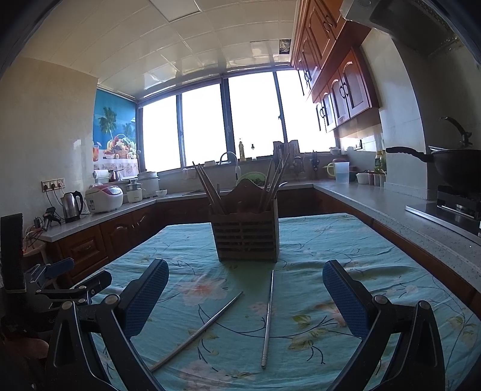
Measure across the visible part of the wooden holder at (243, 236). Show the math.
Actual size ≈ 14.9 cm
Edge pixels: (214, 241), (278, 229)
Apparent size = √((278 - 214)² + (241 - 229)²) = 65 px
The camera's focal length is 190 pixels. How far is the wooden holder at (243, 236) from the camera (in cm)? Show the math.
Distance = focal length · actual size / apparent size = 190 · 14.9 / 65 = 43.6 cm
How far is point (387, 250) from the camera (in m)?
0.328
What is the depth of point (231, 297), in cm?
28.6
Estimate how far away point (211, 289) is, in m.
0.314
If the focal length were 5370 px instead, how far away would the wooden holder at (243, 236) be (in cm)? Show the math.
Distance = focal length · actual size / apparent size = 5370 · 14.9 / 65 = 1231.0 cm
